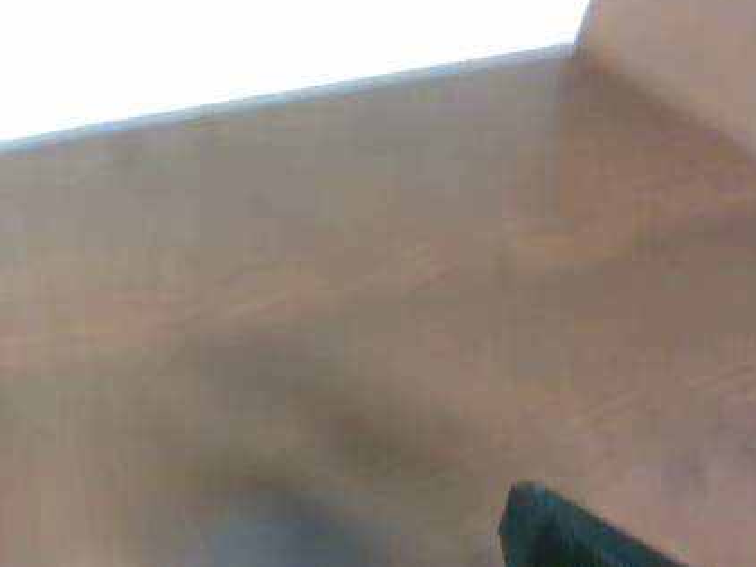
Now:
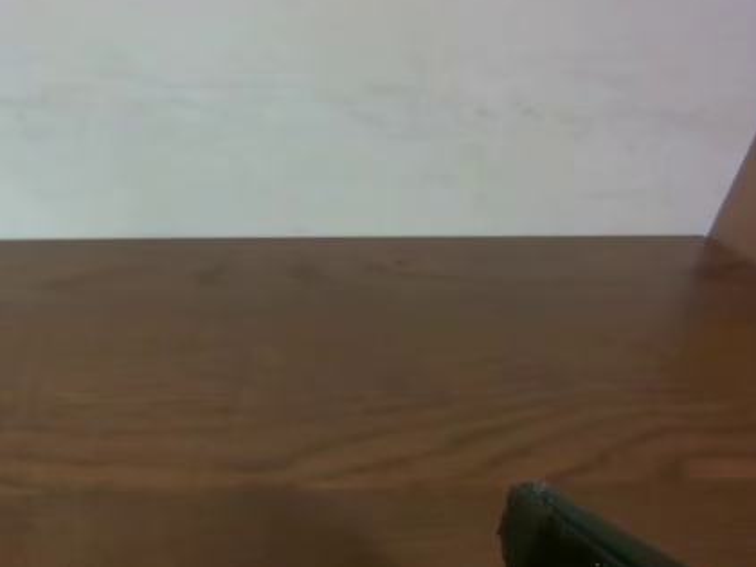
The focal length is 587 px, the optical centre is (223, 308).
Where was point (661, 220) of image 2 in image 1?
[534, 35]
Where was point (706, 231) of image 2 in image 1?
[575, 39]
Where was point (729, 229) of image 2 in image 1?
[593, 35]
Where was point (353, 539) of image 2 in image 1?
[261, 363]
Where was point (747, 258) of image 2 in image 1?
[606, 62]
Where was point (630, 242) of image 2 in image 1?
[508, 60]
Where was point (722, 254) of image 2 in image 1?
[586, 61]
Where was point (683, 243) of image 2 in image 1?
[554, 55]
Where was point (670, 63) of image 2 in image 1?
out of view
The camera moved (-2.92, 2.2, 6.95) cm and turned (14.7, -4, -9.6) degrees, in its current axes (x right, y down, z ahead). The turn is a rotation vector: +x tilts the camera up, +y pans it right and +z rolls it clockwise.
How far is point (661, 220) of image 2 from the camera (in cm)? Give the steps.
Match in image 1: (534, 35)
Lens distortion: small
Corrected for the turn = (534, 35) rotated by (-14.7, 4, 9.6) degrees = (592, 250)
Disparity in x = 592 − 661 = -69 px
Pixels from centre = 592 − 223 = 369 px
Depth = (focal length × move right − pixels from centre × move ahead) / disparity = (587 × (-2.92) − 369 × 6.95) / (-69) = (-1714.04 − 2564.55) / (-69) = -4278.59 / (-69) = 62.0 cm
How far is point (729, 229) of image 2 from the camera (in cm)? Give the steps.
Match in image 1: (593, 35)
Lens distortion: too large to triangulate
Estimated depth ≈ 60.0 cm
